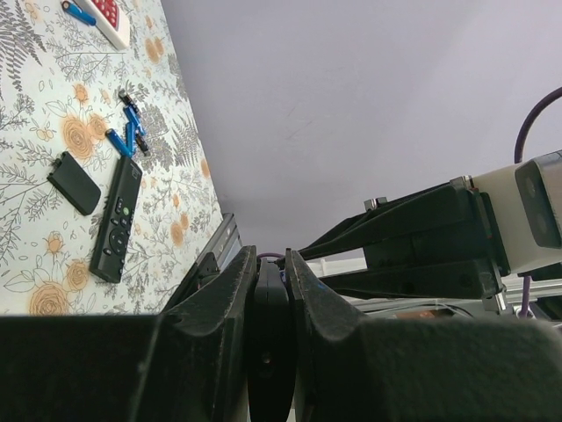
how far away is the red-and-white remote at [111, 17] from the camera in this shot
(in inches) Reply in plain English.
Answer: The depth of the red-and-white remote at [111, 17] is 16.8 inches.
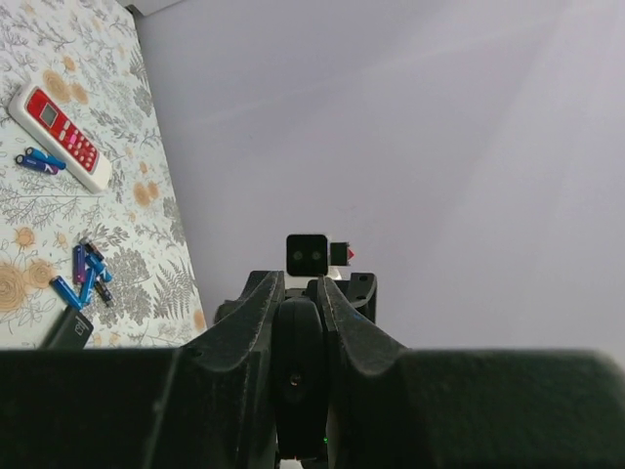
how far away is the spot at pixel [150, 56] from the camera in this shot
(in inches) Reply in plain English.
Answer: The depth of the spot at pixel [150, 56] is 29.9 inches.
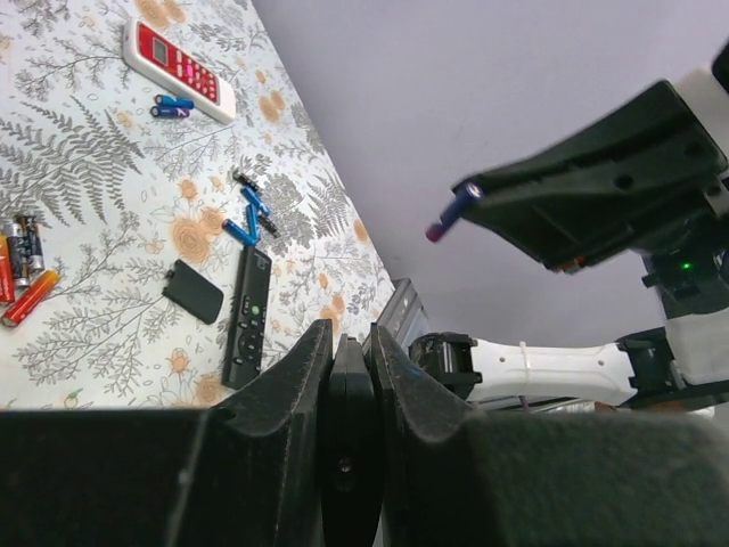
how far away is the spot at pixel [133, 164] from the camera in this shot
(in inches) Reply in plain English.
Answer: The depth of the spot at pixel [133, 164] is 15.5 inches.
